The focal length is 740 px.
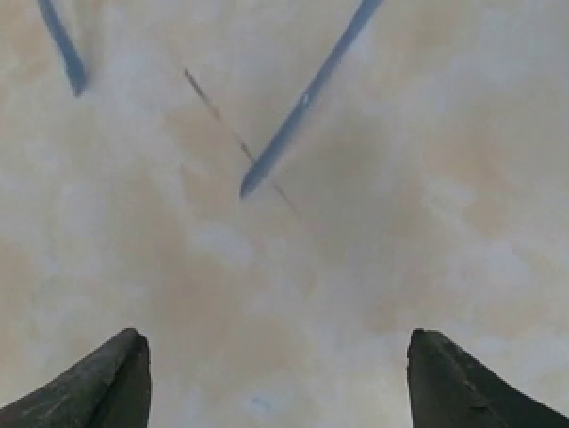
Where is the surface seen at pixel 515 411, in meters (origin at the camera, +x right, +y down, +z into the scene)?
(0.031, 0.027, 0.097)

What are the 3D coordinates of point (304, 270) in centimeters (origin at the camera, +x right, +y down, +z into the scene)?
(0.7, 1.9, 25.0)

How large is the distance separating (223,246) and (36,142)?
0.08 metres

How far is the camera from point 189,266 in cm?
26.2

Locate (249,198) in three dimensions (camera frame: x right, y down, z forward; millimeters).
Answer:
(-12, -5, 256)

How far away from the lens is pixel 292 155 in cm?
25.2

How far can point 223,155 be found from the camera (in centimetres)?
25.9

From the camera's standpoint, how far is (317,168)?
0.25m

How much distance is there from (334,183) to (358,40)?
48 mm

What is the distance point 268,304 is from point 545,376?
93 mm

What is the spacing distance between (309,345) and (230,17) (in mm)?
116

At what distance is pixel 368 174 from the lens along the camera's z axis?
0.24 m

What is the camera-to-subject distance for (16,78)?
11.12 inches

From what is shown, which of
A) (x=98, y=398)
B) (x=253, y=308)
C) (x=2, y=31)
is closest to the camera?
(x=98, y=398)

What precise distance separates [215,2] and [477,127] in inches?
3.93

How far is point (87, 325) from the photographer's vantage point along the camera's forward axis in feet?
0.90

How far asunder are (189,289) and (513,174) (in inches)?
4.60

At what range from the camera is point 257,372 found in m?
0.26

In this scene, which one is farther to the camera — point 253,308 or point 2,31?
point 2,31

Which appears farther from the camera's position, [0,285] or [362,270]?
[0,285]

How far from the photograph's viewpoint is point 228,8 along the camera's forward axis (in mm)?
258

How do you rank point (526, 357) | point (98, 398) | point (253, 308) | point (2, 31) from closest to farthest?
point (98, 398), point (526, 357), point (253, 308), point (2, 31)

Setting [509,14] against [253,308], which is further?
[253,308]
